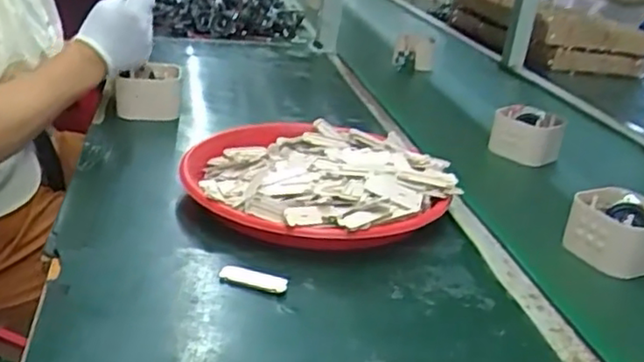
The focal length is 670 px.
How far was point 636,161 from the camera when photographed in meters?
1.040

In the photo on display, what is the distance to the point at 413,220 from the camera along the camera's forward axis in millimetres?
643

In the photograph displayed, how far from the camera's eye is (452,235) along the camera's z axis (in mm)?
702

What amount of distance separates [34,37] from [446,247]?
59.9 cm

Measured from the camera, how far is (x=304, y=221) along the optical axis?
0.615m

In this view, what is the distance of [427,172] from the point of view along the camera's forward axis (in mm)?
726

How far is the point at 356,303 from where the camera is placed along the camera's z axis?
57.5 cm

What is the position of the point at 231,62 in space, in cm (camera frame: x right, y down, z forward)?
(-17.1, -22.4, 126.6)

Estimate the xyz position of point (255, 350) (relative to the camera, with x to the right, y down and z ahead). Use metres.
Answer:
(-0.050, 0.127, 0.501)

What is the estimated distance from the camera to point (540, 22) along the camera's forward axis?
1459 millimetres

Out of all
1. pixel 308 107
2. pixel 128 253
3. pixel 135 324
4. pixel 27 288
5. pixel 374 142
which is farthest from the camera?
pixel 308 107

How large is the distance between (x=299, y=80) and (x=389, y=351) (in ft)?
2.556

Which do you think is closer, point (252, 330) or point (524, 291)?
point (252, 330)

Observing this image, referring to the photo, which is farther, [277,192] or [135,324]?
[277,192]

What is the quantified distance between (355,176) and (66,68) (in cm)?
41.2

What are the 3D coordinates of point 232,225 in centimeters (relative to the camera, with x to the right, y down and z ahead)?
(-8.6, 4.2, 64.0)

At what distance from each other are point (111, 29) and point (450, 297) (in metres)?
0.600

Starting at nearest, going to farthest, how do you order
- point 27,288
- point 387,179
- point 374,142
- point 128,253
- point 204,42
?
point 128,253 < point 387,179 < point 374,142 < point 27,288 < point 204,42

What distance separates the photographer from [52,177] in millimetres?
1066

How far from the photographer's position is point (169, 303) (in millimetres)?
543

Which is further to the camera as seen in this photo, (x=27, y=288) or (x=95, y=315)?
(x=27, y=288)

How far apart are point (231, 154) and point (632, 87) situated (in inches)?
47.48

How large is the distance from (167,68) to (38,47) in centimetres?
17.1
